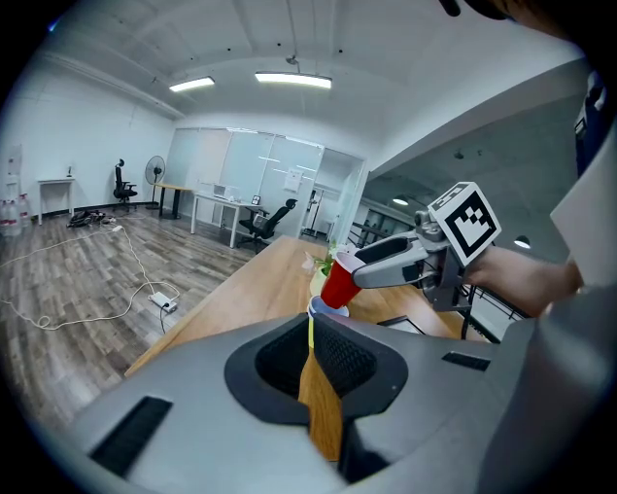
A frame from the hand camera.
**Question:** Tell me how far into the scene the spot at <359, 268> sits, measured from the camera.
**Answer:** The camera is 0.182 m from the spot at <359, 268>.

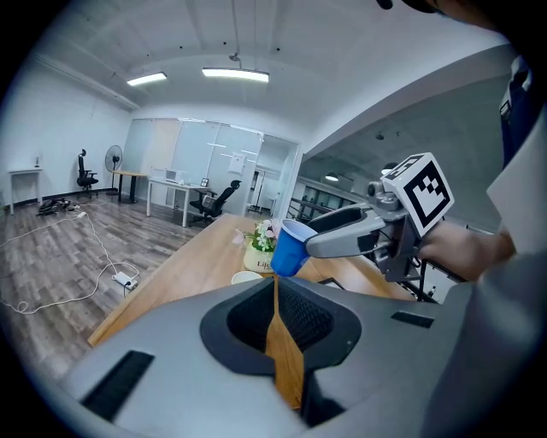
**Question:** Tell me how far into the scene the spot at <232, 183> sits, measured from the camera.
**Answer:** The camera is 2.330 m from the spot at <232, 183>.

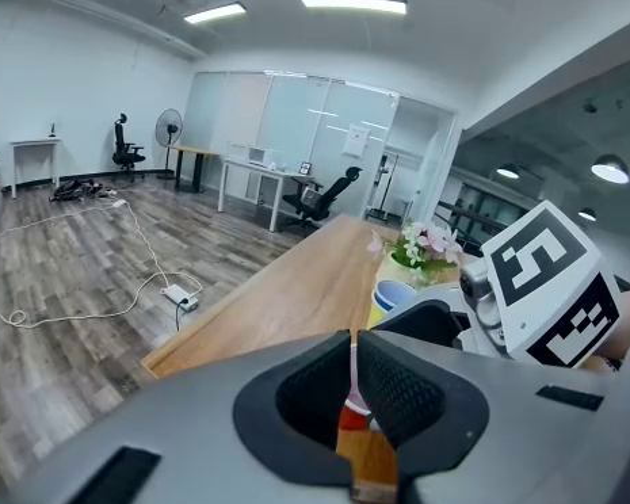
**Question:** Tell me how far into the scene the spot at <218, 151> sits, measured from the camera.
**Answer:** The camera is 3.821 m from the spot at <218, 151>.

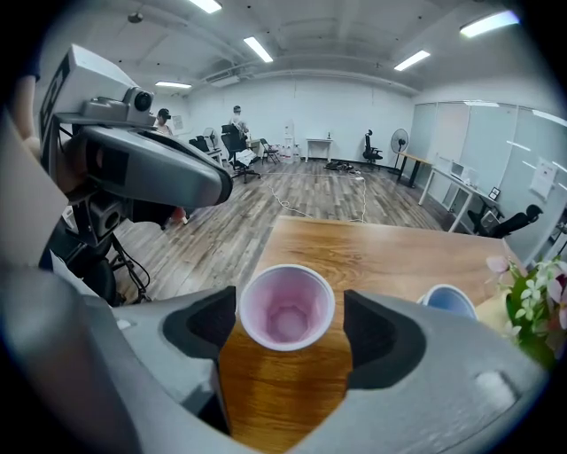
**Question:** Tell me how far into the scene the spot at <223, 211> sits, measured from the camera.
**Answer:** The camera is 1.860 m from the spot at <223, 211>.

